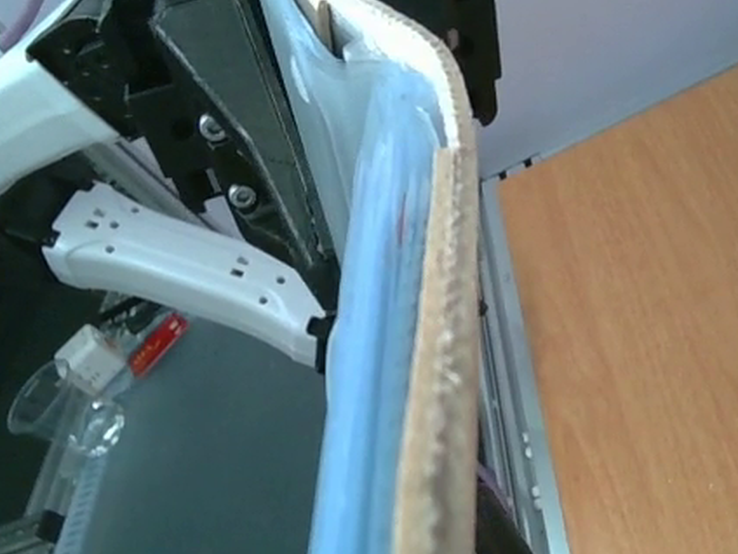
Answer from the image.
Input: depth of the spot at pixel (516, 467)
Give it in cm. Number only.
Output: 48.8
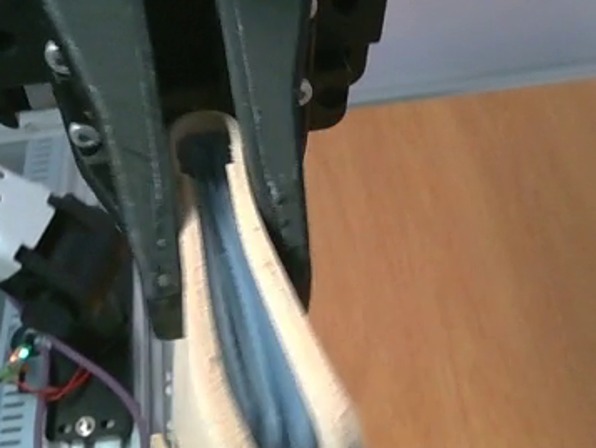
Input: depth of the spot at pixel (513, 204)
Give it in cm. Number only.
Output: 63.5
